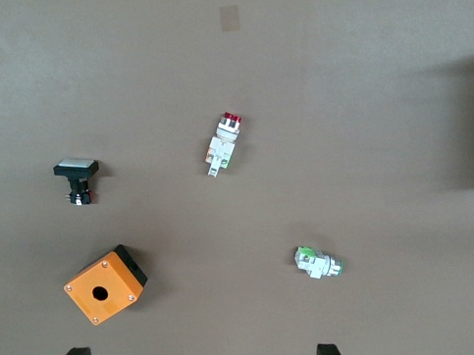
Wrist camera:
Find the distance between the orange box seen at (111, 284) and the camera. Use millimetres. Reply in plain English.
The estimated depth of the orange box seen at (111, 284) from the camera is 514 mm.
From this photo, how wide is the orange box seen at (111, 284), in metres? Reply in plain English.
In reality, the orange box seen at (111, 284) is 0.097 m wide.
